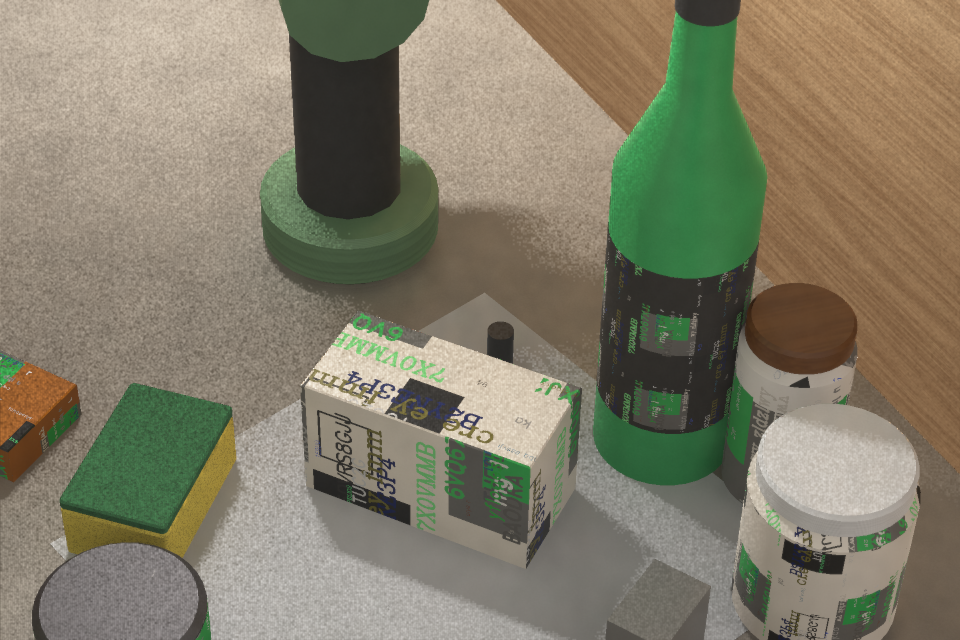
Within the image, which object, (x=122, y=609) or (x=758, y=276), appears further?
(x=758, y=276)

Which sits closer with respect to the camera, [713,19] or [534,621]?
[713,19]

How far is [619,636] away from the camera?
1053 millimetres

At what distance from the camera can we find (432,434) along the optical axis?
109.2 centimetres

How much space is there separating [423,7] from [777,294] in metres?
0.245

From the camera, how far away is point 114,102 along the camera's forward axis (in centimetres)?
140.8

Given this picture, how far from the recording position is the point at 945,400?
59.21 inches

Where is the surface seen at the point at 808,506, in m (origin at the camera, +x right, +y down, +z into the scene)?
(0.153, 0.087, 1.018)

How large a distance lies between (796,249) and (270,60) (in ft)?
1.395

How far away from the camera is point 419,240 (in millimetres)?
1284

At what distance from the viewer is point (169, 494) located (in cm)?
110.7

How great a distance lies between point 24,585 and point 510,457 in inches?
10.20

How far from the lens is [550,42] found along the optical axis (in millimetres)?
1856

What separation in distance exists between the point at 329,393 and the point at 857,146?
533mm

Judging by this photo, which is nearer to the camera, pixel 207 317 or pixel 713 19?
pixel 713 19

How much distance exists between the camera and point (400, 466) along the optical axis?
3.675 feet

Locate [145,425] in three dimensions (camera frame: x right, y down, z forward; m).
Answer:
(-0.175, 0.055, 1.142)
